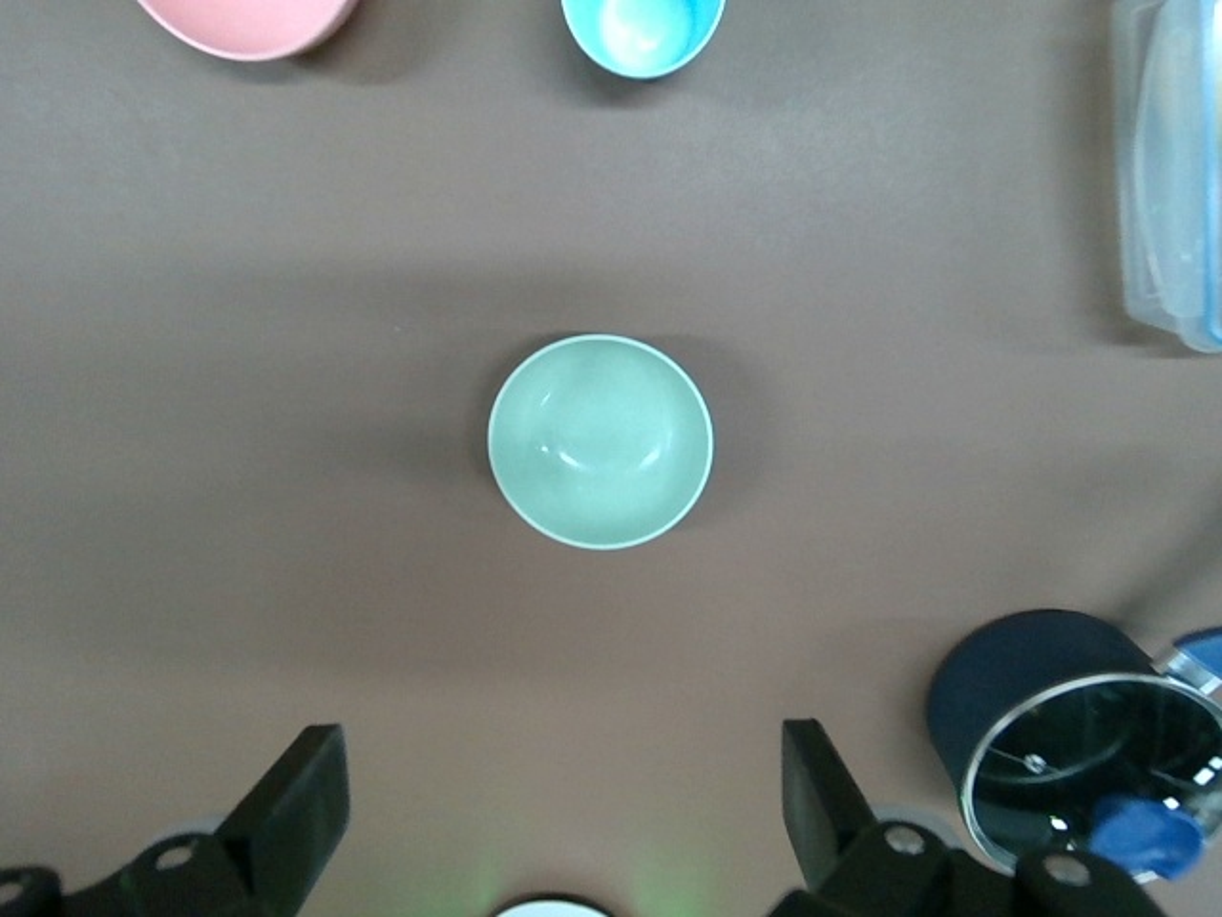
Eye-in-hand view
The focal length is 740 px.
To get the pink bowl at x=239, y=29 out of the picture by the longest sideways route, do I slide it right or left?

right

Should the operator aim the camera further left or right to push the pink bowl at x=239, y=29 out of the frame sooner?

right

